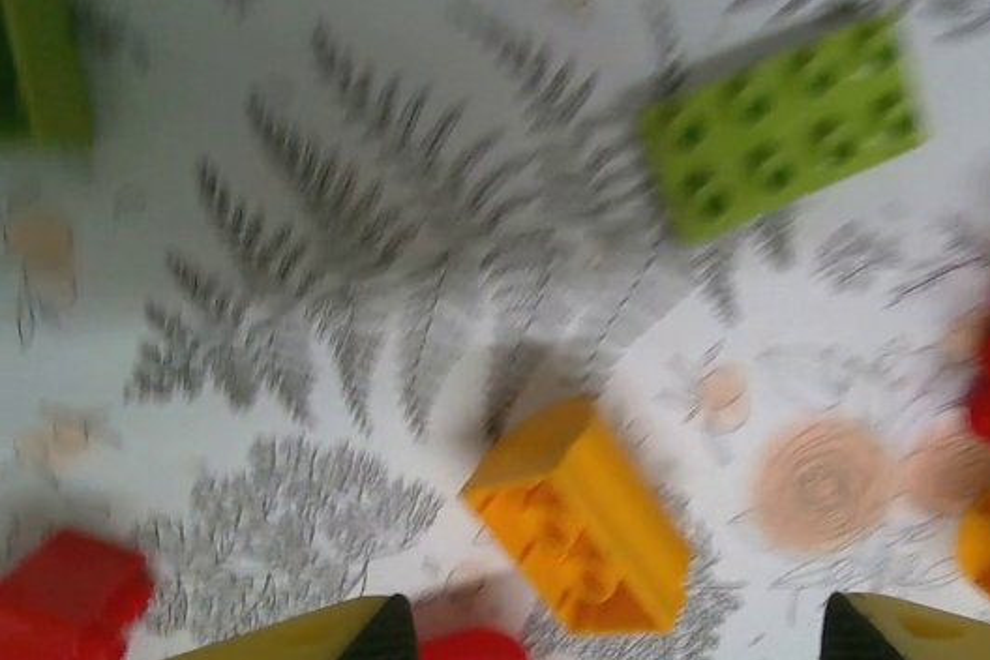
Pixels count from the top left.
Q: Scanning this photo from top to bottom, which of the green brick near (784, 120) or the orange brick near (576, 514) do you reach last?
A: the orange brick
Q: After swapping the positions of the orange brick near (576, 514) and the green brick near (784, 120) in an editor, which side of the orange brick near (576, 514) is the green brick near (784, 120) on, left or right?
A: left
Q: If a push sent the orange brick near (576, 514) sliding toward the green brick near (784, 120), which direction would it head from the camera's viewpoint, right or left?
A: right
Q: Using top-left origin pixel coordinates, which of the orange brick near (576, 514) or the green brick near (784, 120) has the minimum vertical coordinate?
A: the green brick
